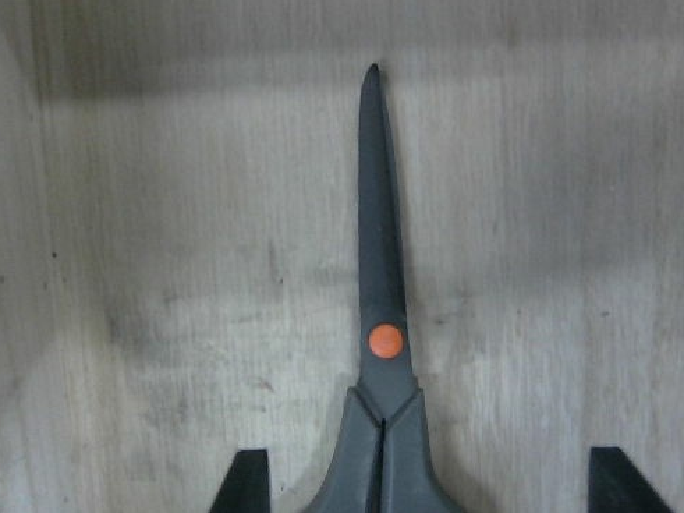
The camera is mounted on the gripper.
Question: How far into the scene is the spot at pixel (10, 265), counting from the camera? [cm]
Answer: ~17.6cm.

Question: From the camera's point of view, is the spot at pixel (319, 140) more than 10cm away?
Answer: Yes.

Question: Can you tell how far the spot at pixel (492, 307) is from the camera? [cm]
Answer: ~19.5cm.

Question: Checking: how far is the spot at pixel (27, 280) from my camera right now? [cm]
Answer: ~18.3cm.

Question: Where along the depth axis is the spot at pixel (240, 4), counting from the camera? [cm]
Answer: ~18.8cm.

